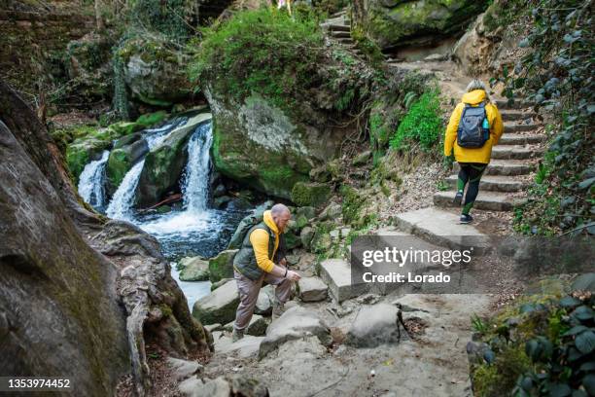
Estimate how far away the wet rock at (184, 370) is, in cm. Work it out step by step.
Edges: (166, 361), (202, 366)
Actual size: about 32.1 cm
Size in pixels = sqrt((202 - 166)^2 + (366 - 361)^2) = 36 px
Focal length: about 420 px
Depth = focal length * actual size / size in pixels = 420 * 32.1 / 36 = 374.5 cm
